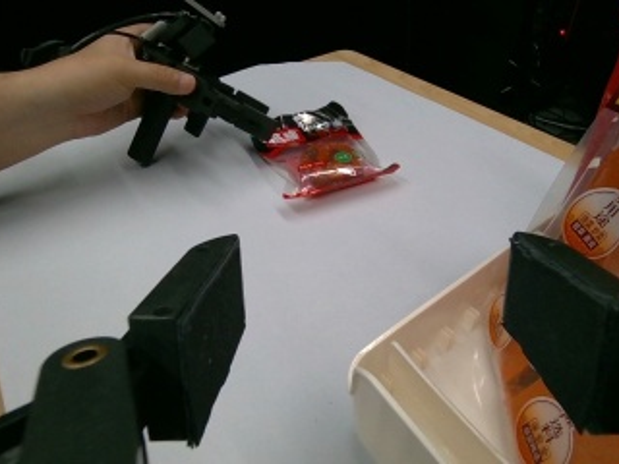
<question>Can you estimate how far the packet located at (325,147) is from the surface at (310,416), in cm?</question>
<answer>around 26.1 centimeters</answer>
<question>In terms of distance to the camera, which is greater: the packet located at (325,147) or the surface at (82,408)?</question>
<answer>the packet located at (325,147)</answer>
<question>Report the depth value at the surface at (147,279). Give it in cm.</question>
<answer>around 33.3 centimeters</answer>
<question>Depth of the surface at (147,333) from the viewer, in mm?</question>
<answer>around 67 millimeters</answer>
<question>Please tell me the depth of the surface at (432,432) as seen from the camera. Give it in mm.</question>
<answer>around 206 millimeters</answer>
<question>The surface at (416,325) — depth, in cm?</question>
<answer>around 23.3 centimeters</answer>
